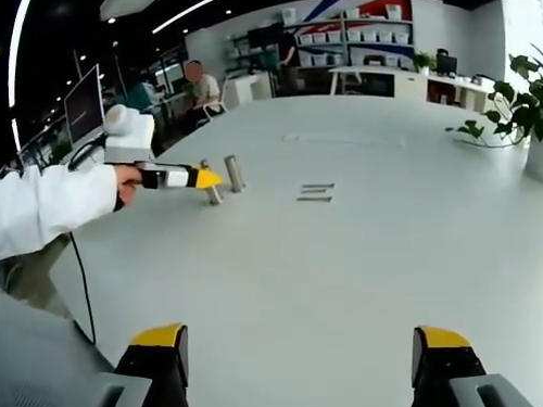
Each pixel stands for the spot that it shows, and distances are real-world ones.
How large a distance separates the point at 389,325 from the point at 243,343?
13.9 centimetres

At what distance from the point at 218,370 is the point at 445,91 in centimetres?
432.3

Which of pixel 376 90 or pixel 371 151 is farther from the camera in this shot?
pixel 376 90

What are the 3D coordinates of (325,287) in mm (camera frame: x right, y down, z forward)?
(55, 86, 223)

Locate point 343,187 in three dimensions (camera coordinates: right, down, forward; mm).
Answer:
(116, -28, 360)

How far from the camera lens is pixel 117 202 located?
0.261 meters

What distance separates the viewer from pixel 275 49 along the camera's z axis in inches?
137.44

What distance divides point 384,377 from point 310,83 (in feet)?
18.420

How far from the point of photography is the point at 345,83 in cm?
397.8

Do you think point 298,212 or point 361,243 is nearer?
point 361,243

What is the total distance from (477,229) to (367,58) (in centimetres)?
538.5

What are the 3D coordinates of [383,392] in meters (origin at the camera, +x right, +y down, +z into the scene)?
(0.089, 0.151, 0.122)

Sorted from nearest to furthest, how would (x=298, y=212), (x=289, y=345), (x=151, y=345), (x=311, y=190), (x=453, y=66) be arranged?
(x=151, y=345) → (x=289, y=345) → (x=298, y=212) → (x=311, y=190) → (x=453, y=66)

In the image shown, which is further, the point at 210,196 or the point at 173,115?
the point at 173,115

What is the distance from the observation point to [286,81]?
3875 mm

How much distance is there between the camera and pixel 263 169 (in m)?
0.460

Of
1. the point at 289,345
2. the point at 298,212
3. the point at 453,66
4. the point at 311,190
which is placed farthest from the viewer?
the point at 453,66

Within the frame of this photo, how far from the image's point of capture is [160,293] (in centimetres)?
25.5

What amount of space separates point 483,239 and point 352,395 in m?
0.264

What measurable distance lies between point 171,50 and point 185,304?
6515 mm

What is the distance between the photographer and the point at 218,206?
38.3 cm

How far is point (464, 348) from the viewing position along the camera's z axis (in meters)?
0.074

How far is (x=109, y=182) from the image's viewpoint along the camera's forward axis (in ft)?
0.774
